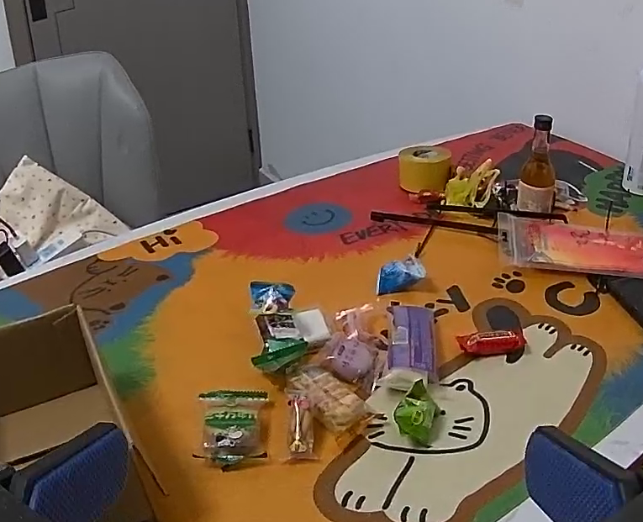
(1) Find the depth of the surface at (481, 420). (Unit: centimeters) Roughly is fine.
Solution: 55 cm
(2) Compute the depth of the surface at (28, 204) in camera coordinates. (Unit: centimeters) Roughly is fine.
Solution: 124 cm
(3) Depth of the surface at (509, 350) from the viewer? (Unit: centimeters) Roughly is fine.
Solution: 62 cm
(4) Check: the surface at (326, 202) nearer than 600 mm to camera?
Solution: Nope
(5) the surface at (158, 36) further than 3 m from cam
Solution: Nope
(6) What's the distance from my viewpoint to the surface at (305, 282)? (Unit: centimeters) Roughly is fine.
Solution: 76 cm
